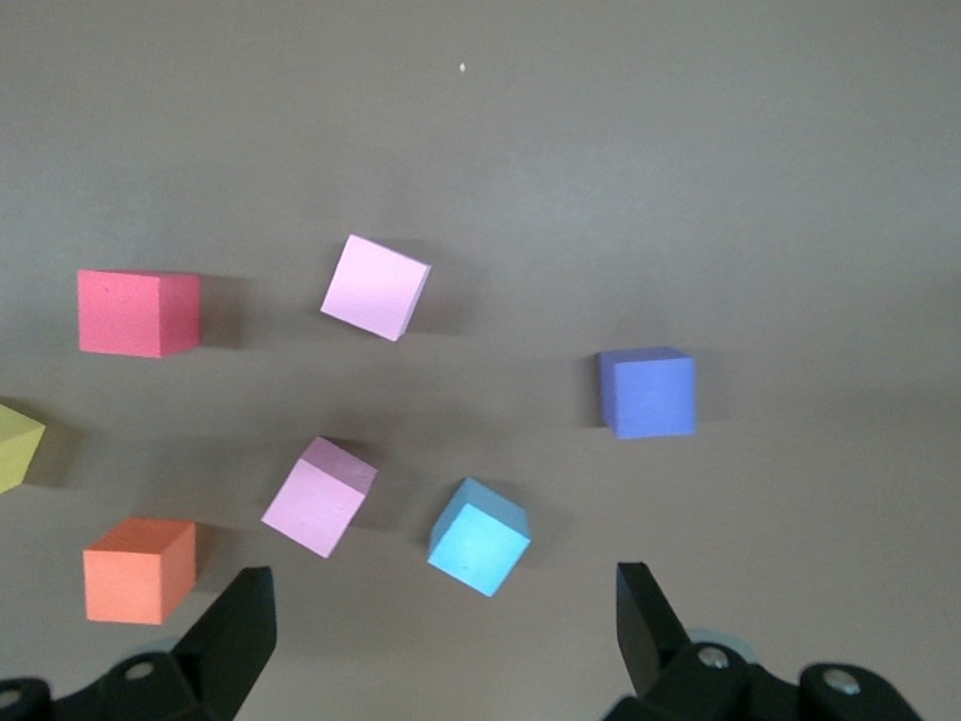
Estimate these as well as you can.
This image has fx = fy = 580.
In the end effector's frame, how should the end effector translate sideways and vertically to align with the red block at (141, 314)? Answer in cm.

Aligning the claw with the red block at (141, 314) in the end effector's frame takes 23.6 centimetres to the left and 6.5 centimetres up.

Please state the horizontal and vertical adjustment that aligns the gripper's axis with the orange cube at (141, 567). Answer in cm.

Shift 25.8 centimetres to the left and 13.5 centimetres down.

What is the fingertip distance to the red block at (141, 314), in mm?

Looks like 363 millimetres.

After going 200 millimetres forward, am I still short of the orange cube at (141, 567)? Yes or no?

yes

